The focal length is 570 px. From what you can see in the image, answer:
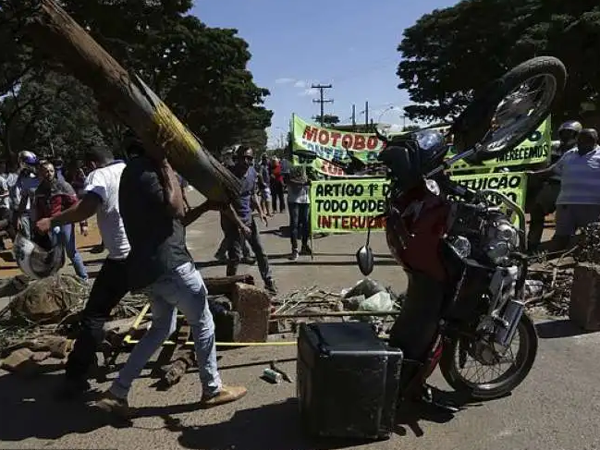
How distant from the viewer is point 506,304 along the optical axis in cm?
367

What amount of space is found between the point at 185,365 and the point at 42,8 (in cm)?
274

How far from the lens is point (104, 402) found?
364 centimetres

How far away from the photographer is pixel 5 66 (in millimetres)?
16657

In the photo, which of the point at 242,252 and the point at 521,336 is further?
the point at 242,252

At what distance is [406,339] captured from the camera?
3546mm

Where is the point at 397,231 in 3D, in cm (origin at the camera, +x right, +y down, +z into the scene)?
(59, 4, 343)

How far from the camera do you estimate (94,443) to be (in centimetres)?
345

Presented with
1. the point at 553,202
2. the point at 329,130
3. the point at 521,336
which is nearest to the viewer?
the point at 521,336

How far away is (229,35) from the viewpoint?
3679 cm

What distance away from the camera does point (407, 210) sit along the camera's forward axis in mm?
3448

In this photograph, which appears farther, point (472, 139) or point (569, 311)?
point (569, 311)

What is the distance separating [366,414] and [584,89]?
2430 cm

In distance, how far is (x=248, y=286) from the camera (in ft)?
16.6

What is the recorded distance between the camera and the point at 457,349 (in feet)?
12.7

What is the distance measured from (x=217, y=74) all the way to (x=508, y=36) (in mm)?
17456

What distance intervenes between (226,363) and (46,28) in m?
2.89

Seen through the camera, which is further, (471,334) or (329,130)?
(329,130)

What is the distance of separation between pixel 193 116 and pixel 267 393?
3551 cm

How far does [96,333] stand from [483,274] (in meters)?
2.71

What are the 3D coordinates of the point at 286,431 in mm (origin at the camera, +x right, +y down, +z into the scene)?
(-86, 1287, 3534)

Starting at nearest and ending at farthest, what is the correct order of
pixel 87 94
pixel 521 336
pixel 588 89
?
1. pixel 521 336
2. pixel 588 89
3. pixel 87 94

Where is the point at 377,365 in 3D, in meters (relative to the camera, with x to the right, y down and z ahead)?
(0.44, 0.79, 3.21)
